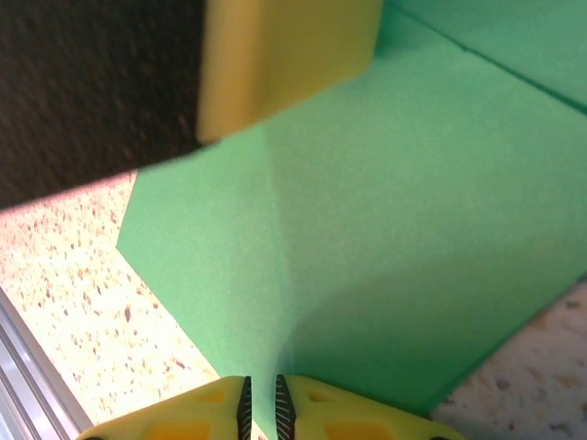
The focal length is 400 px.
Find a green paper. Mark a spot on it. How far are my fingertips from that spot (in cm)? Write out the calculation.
Where the fingertips would meet: pixel (265, 396), depth: about 9.3 cm
Green paper: pixel (364, 242), depth: about 7.7 cm
Ahead = object depth - fingertip depth = 7.7 - 9.3 = -1.6 cm
Right of the fingertips: about 1.9 cm
Down from the fingertips: about -3.5 cm
Straight-line distance = sqrt(ahead^2 + right^2 + down^2) = sqrt((-1.6)^2 + 1.9^2 + (-3.5)^2) = 4.3 cm
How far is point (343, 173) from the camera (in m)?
0.08
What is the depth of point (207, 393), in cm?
8.0
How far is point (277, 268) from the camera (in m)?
0.09
